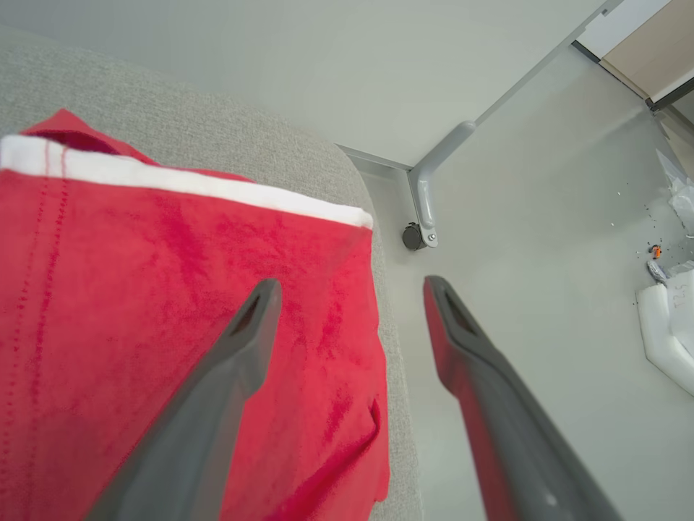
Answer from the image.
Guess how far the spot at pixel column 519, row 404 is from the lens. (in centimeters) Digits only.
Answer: 6.7
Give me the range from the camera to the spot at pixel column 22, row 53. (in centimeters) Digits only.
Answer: 19.2
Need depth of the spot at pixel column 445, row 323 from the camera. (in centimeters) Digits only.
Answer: 8.8
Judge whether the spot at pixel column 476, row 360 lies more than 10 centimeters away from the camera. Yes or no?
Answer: No
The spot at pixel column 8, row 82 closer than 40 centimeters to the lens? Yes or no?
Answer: Yes
